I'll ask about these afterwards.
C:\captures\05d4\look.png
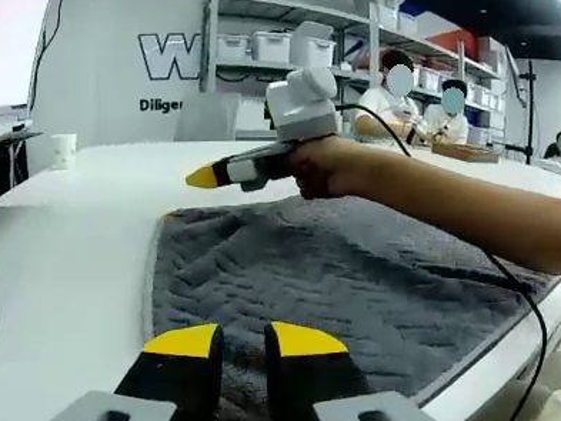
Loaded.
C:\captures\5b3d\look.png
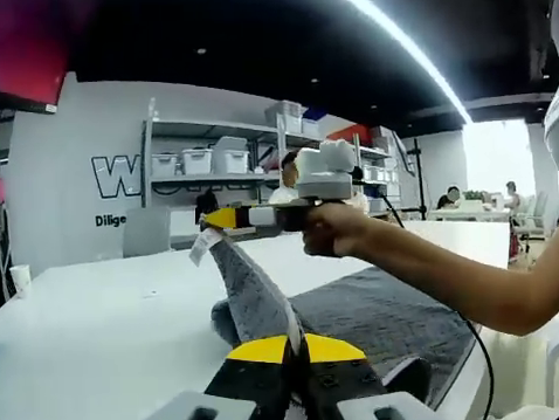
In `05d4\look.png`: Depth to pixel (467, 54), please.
The camera is 375.2 cm from pixel (467, 54).
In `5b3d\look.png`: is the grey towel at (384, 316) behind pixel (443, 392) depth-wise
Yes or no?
yes
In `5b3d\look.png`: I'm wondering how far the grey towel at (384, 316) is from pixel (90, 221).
It comes to 283.5 cm.
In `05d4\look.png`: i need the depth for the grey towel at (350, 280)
Around 24.0 cm.
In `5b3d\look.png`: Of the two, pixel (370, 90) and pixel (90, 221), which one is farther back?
Pixel (370, 90) is further.
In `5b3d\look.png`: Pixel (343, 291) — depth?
Around 44.6 cm.
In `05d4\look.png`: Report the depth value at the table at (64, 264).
It's about 22.4 cm away.
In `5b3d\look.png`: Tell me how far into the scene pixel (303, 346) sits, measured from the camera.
About 10.1 cm from the camera.
